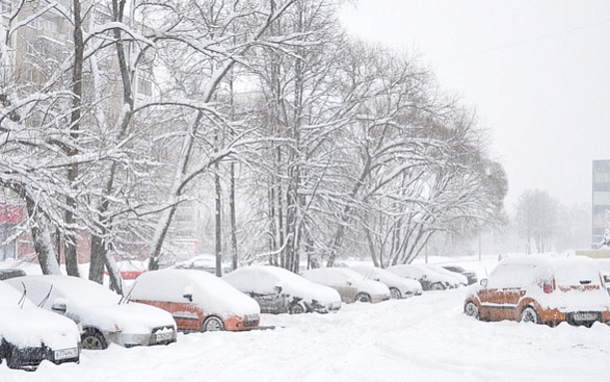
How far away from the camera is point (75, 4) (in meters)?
18.7

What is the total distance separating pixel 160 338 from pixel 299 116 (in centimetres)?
1982

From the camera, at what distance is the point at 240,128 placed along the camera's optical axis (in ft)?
71.2

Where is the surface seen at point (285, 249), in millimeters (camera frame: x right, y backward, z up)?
(-899, -31828, -2629)

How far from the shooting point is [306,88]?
1307 inches

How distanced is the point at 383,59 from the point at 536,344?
26538 millimetres

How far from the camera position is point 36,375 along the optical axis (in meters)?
9.29

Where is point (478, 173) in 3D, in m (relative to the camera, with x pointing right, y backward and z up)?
(11.16, -46.44, 1.13)

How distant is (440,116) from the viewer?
36.6 metres

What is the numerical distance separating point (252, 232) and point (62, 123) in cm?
1706

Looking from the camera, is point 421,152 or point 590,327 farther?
point 421,152

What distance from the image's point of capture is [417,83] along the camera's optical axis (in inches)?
1486

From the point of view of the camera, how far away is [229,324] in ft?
50.3

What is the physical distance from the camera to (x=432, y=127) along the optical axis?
132 ft

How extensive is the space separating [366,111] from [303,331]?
877 inches

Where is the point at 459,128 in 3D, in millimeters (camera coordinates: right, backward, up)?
(8889, -41441, 3587)

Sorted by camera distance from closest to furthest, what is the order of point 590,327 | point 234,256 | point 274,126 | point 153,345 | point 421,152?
1. point 153,345
2. point 590,327
3. point 274,126
4. point 234,256
5. point 421,152

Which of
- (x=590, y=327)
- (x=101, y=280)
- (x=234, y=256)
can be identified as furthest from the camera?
(x=234, y=256)

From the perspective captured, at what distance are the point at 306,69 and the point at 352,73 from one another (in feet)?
11.9

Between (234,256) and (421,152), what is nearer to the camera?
(234,256)

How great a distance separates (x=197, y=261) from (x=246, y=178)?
15904 mm

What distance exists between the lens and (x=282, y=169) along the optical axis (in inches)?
1104

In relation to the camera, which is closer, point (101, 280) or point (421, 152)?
point (101, 280)
